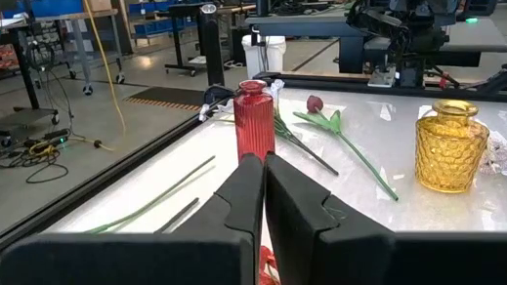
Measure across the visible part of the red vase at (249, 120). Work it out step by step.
True size ~ 4.7 cm
Edge pixels: (235, 121), (272, 119)
Apparent size = sqrt((272 - 235)**2 + (121 - 119)**2) = 37 px
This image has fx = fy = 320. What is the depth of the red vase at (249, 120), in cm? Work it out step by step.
Depth = focal length * true size / apparent size = 320 * 4.7 / 37 = 40.6 cm
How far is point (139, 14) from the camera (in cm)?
556.5
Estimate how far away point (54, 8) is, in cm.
343.1
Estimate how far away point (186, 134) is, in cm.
58.9
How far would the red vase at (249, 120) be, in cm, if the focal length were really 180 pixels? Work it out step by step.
Depth = focal length * true size / apparent size = 180 * 4.7 / 37 = 22.9 cm
